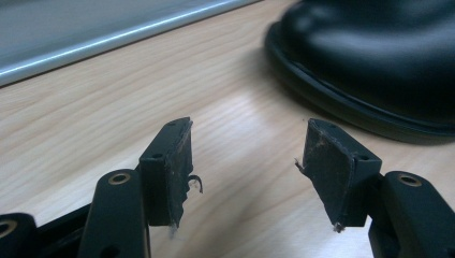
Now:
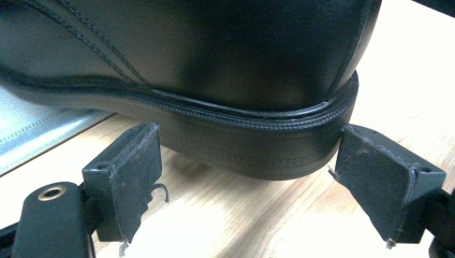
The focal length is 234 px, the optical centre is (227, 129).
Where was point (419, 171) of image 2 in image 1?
on the gripper
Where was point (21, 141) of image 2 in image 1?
[164, 14]
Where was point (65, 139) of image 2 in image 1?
[195, 19]
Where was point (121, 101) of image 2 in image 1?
out of view
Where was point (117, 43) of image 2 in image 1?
out of view
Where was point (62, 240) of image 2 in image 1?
on the gripper
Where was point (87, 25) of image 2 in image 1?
out of view
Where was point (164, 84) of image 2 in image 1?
out of view
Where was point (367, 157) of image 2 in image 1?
on the gripper
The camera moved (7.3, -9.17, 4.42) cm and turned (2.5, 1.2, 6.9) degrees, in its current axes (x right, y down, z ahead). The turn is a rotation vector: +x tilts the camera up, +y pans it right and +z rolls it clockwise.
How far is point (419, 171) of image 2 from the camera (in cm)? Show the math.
In image 1: it moves with the camera, so can't triangulate
Estimated depth ≈ 6.3 cm
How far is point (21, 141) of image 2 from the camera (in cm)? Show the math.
In image 1: (164, 14)
Lens distortion: small
With the camera's turn undone = (164, 14) rotated by (-2.5, -1.2, -6.9) degrees = (147, 34)
Disparity in x = 147 - 21 = 126 px
Pixels from centre = 147 - 227 = -80 px
Depth = (focal length · move right - pixels from centre · move ahead) / disparity = (234 · 7.3 - (-80) · 4.42) / 126 = (1708.2 - (-353.6)) / 126 = 2061.8 / 126 = 16.4 cm
